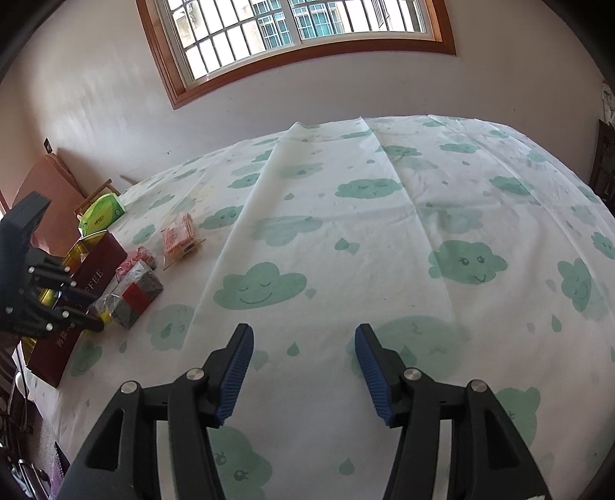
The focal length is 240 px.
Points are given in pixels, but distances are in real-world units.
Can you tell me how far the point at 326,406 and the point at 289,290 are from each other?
0.084 m

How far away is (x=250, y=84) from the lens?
91.0cm

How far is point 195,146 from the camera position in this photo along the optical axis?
1.191 meters

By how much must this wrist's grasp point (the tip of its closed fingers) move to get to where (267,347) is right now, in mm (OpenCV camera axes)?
(-23, 13, 8)

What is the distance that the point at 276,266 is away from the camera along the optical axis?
18.4 centimetres

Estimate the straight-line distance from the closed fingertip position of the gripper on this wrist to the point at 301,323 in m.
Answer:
0.015

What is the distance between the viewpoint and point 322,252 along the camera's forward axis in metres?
0.183

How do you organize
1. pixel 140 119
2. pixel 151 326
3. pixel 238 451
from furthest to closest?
pixel 140 119, pixel 151 326, pixel 238 451

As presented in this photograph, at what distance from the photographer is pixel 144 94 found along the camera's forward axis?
91.7 cm

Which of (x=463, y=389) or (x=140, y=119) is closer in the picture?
(x=463, y=389)

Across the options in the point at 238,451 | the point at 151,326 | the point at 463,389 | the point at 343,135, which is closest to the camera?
the point at 463,389

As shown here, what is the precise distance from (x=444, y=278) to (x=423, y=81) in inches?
46.95

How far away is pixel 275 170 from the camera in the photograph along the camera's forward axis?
0.300 meters

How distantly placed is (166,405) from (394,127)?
496mm

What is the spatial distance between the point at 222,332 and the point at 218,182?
0.955 feet

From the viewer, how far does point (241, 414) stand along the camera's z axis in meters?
0.109

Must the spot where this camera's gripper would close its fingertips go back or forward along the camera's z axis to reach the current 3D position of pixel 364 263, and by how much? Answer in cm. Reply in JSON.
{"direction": "forward", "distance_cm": 3.5}

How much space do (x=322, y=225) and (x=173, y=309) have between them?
150 mm

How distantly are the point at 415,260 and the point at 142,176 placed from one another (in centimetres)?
187.9

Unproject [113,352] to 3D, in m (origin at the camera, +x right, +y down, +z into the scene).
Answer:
(-0.179, 0.082, 0.160)

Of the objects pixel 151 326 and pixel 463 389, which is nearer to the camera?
pixel 463 389

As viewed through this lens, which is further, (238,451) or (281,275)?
(281,275)

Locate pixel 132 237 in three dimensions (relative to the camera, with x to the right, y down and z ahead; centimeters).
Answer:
(-28.6, -4.8, 32.0)

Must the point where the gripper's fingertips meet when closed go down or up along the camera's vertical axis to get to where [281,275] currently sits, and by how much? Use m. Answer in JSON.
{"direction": "up", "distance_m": 0.029}

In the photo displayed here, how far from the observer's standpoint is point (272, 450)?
0.303ft

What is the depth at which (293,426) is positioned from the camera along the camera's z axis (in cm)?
10.0

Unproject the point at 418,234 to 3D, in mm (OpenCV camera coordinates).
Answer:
(92, -26, 170)
